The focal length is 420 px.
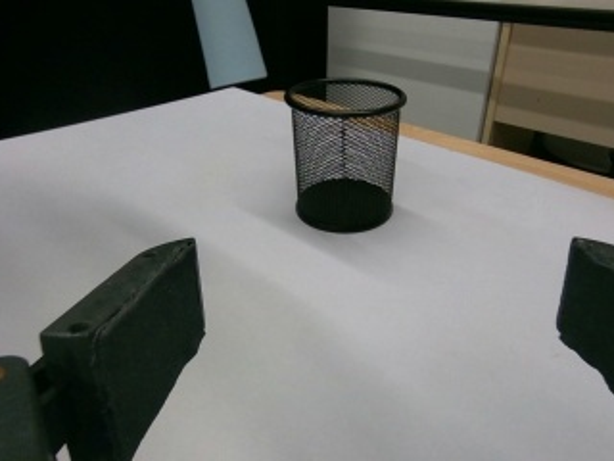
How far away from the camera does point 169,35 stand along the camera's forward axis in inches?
44.04

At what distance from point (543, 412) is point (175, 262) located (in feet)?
0.634

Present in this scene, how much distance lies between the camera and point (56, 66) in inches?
38.32

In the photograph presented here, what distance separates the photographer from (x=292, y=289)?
0.902 feet

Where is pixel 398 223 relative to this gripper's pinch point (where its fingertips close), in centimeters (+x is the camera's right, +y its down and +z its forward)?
(5.6, -1.2, 22.7)

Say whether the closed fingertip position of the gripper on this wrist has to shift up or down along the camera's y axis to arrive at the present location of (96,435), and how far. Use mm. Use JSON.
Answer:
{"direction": "down", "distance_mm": 24}

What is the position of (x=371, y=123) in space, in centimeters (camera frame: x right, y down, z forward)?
(4.4, -7.2, 28.0)

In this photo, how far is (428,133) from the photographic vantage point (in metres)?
0.572

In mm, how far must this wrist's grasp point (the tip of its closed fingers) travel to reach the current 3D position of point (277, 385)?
130

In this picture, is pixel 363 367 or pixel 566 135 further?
pixel 566 135

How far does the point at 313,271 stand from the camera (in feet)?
0.949

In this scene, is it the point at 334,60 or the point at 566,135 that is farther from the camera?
the point at 334,60

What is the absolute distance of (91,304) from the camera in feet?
0.228

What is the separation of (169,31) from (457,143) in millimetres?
898

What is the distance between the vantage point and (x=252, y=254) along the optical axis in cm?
31.0

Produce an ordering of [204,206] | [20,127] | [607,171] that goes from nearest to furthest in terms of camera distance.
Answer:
[204,206]
[20,127]
[607,171]

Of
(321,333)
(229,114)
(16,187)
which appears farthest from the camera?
(229,114)

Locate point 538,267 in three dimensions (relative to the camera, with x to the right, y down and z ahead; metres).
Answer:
(0.163, 0.026, 0.280)

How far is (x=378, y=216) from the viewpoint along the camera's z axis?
1.085 feet

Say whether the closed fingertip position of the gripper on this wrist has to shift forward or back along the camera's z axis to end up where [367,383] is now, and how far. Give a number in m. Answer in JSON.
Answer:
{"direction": "forward", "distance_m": 0.100}

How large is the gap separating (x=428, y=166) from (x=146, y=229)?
27.6cm

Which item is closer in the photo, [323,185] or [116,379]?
[116,379]

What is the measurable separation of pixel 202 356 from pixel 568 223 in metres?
0.298

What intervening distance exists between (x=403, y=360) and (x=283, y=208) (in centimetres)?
18.3

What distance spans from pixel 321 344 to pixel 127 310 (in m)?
0.177

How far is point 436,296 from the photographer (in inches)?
10.31

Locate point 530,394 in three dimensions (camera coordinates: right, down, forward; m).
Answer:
(0.112, 0.082, 0.198)
